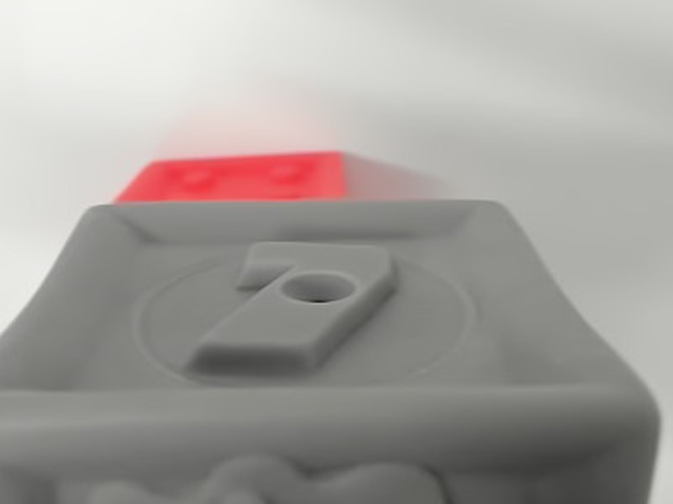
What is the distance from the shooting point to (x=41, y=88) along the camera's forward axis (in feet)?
0.75

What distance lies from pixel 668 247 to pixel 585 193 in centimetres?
2.9

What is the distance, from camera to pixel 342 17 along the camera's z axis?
223 mm

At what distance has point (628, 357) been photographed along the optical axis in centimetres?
25.4

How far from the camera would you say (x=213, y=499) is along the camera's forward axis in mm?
72

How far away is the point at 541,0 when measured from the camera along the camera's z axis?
22.2 centimetres

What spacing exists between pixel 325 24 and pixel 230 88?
0.03 m

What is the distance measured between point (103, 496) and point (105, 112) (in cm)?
17.4

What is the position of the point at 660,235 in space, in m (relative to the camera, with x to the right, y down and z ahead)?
(0.091, -0.005, 0.242)

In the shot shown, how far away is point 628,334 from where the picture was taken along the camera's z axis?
0.25 m

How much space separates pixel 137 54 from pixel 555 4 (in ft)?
0.36

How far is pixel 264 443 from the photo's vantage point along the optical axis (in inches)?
2.77

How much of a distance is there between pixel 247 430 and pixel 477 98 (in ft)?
0.57

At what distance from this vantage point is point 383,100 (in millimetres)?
229

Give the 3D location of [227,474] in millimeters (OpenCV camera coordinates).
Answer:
(-9, 18, 71)

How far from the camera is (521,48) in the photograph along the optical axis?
22.6cm

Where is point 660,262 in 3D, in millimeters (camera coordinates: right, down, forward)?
(92, 3, 245)

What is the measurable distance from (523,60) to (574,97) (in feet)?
0.06
